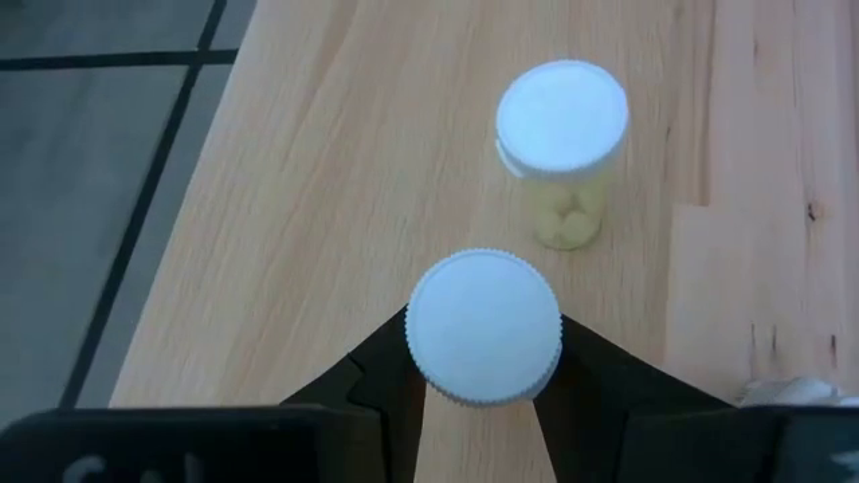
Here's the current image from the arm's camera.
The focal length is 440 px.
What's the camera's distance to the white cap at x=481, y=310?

roughly 71mm

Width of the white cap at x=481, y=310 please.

roughly 25mm

